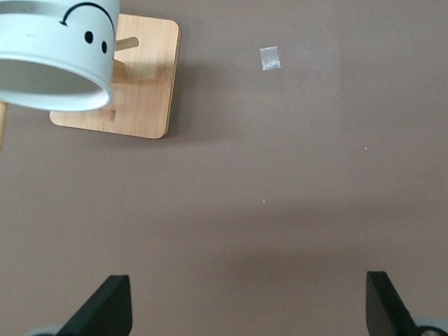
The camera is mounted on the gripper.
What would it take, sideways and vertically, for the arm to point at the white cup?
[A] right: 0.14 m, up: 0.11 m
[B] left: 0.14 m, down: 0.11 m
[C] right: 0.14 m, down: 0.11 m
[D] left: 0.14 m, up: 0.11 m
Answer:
D
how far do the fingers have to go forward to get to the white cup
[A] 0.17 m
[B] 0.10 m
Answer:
B
